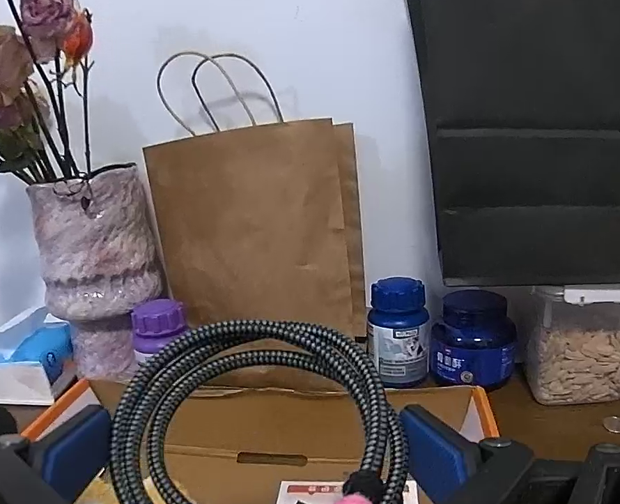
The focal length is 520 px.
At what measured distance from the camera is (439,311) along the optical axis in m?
0.53

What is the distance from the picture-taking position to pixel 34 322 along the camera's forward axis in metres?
0.54

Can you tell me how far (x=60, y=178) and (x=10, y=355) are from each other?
206mm

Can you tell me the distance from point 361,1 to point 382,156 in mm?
160

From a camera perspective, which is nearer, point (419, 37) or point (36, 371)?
point (419, 37)

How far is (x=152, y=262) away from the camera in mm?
531

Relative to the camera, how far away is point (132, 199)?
50.0 cm

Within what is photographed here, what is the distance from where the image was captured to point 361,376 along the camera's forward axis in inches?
5.57

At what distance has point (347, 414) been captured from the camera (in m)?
0.38

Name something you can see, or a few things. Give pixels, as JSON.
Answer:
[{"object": "coiled braided cable", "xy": [254, 429]}]

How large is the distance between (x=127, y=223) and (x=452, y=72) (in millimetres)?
335

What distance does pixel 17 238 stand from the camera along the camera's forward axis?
2.077 ft

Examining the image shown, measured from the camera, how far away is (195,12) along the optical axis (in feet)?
1.67

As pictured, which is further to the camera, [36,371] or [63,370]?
[63,370]

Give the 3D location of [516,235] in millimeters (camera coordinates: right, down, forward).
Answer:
(167, -15, 395)

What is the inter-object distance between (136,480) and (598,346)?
0.43 meters

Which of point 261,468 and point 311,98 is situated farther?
point 311,98

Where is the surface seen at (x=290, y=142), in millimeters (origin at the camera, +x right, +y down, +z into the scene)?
(-17, -99, 460)
